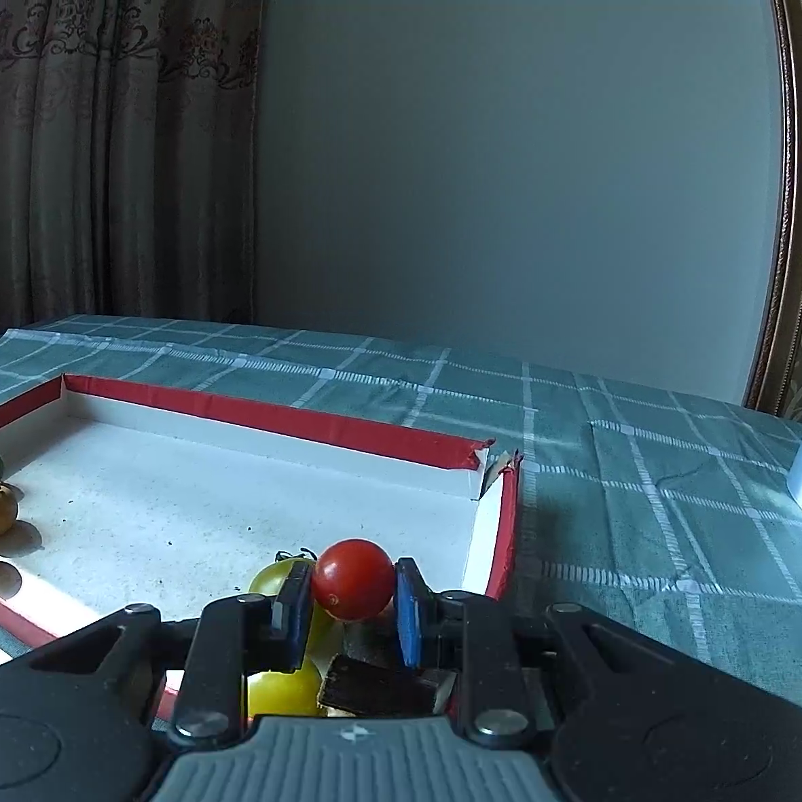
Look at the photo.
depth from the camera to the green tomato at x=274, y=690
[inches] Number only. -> 5.2
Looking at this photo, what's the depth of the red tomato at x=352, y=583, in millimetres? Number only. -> 125
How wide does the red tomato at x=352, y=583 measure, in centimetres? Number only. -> 2.1
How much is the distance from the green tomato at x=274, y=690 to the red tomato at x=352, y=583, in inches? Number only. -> 1.6
